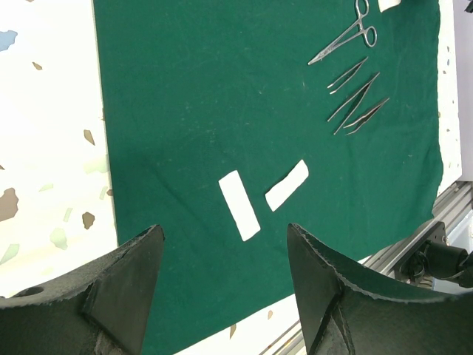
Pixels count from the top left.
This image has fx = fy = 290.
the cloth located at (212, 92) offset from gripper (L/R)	left: 1.7 cm
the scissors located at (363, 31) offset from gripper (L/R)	right: 18.1 cm
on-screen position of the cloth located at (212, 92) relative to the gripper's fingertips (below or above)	above
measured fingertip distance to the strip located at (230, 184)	13.4 cm
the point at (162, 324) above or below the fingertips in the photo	below
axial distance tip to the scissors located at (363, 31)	33.7 cm
